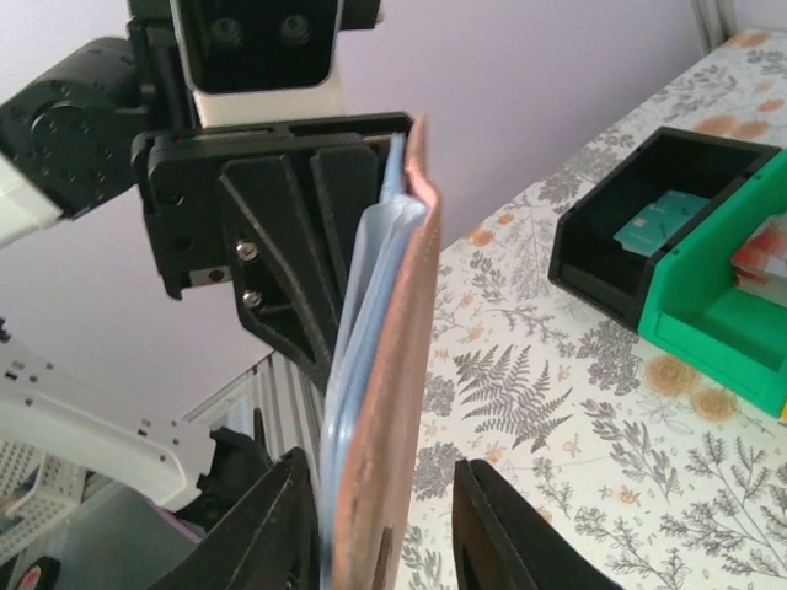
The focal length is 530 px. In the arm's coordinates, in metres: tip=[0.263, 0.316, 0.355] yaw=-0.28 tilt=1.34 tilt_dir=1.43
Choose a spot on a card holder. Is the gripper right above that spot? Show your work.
Card holder: at (396, 370)
Spot straight below the gripper: (388, 487)
Offset right in the picture ≈ 0.013 m
Offset up in the picture ≈ 0.010 m
Picture right, in the arm's axes = (cos(yaw), sin(yaw)) = (cos(-0.28), sin(-0.28)) = (0.961, -0.276)
Picture up, in the arm's axes = (-sin(yaw), cos(yaw)) = (0.276, 0.961)
Move = offset right × picture right + offset up × picture up = 0.013 × (0.961, -0.276) + 0.010 × (0.276, 0.961) = (0.015, 0.006) m
New position = tip + move = (0.263, 0.316) + (0.015, 0.006) = (0.278, 0.322) m
Distance to move = √(0.015² + 0.006²) = 0.016 m
Lined up (within 0.02 m)? 0.016 < 0.02, so yes
